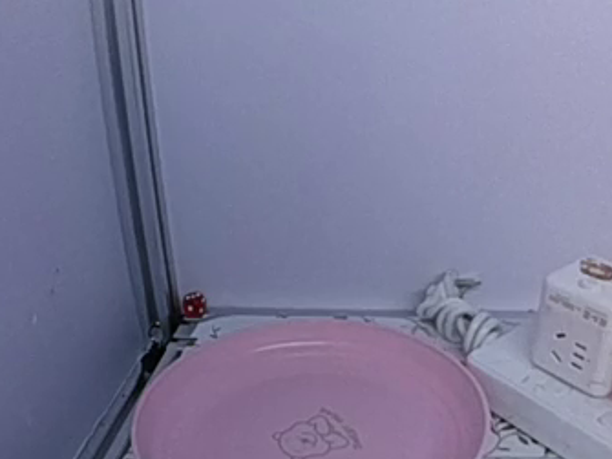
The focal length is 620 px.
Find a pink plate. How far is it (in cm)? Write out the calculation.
Position in the image: (311, 436)
Endpoints: (134, 435), (483, 435)
Apparent size = 483 - 134 = 349 px
Physical size: about 18.9 cm
Depth = focal length * physical size / apparent size = 620 * 18.9 / 349 = 33.6 cm
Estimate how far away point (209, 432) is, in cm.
35.2
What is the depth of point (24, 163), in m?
0.358
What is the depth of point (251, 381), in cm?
39.6
